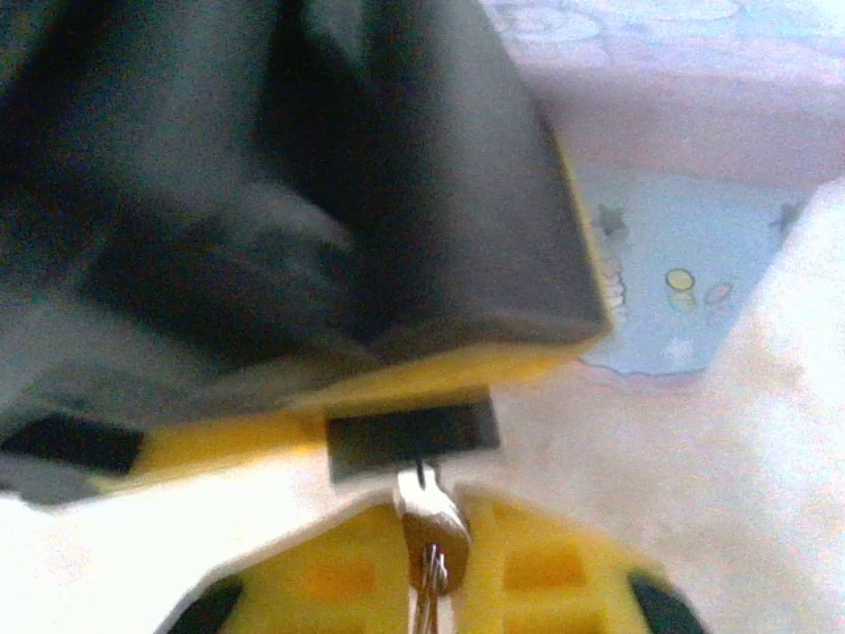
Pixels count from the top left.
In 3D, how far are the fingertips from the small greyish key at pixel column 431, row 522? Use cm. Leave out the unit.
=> 1.6
